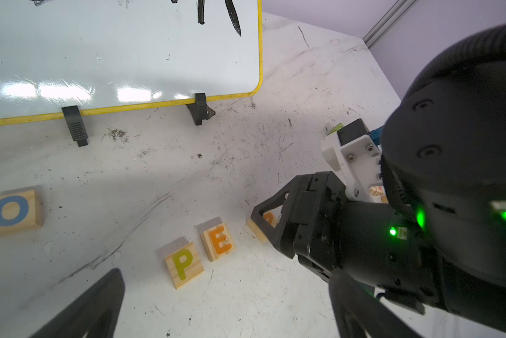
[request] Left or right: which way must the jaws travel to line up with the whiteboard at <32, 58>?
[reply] Left
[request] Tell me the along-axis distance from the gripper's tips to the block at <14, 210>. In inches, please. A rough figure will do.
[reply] About 3 inches
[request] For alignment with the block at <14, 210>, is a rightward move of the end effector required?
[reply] No
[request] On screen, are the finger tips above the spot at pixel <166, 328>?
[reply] Yes
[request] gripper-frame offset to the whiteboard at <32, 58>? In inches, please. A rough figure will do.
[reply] Left by 7 inches / up by 3 inches / forward by 6 inches
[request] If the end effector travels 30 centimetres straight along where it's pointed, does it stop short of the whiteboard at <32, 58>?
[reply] No
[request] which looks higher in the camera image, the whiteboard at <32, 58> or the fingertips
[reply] The whiteboard at <32, 58>
